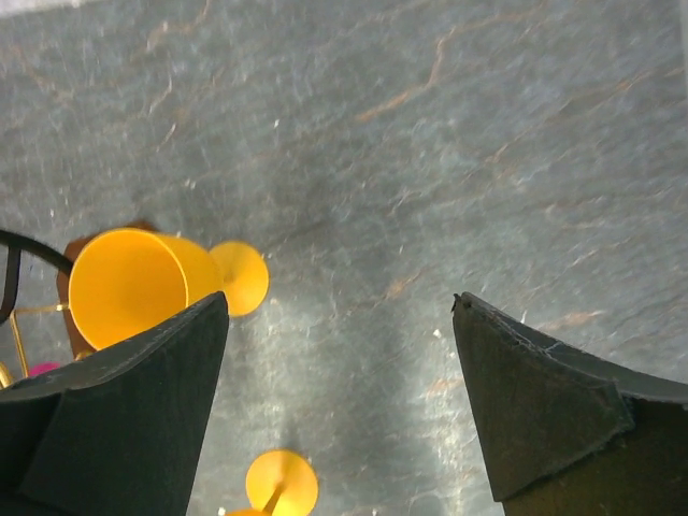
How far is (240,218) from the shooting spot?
0.42 m

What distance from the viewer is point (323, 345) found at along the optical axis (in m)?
0.41

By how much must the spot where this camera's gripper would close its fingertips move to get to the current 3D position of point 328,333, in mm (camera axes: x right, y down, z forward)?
(-13, 56, 261)

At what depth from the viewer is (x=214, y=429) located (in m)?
0.43

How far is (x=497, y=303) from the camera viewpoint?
0.39 metres

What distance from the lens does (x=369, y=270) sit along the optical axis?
0.40 m

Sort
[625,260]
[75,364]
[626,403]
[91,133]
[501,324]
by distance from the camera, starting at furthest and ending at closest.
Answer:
1. [91,133]
2. [625,260]
3. [501,324]
4. [75,364]
5. [626,403]

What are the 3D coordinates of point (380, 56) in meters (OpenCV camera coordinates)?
(0.035, -0.195, 0.401)

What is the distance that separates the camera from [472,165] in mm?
389

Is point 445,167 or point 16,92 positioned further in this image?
point 16,92

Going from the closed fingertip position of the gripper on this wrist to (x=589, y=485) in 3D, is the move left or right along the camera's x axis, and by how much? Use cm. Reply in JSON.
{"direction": "right", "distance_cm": 4.4}

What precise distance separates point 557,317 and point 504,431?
31.5 centimetres

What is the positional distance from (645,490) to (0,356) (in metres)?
0.60

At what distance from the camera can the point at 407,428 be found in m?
0.40

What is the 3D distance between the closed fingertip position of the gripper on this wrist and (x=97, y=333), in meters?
0.20

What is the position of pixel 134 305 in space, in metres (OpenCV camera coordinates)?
(-0.152, 0.034, 0.304)

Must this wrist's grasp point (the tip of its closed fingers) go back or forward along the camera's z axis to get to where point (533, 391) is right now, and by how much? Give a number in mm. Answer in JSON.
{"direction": "back", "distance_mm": 61}

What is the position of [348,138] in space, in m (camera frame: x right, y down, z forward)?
(0.005, -0.117, 0.406)

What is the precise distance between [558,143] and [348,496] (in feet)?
1.27

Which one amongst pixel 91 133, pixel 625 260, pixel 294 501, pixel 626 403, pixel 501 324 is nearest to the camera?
pixel 626 403

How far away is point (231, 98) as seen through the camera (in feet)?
1.39

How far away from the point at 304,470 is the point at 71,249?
336mm

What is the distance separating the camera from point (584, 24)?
1.226 feet

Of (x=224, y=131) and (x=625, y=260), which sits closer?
(x=625, y=260)

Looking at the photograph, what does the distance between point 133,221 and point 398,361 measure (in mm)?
309

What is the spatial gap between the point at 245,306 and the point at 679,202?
1.342 ft

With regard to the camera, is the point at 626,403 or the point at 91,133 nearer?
the point at 626,403
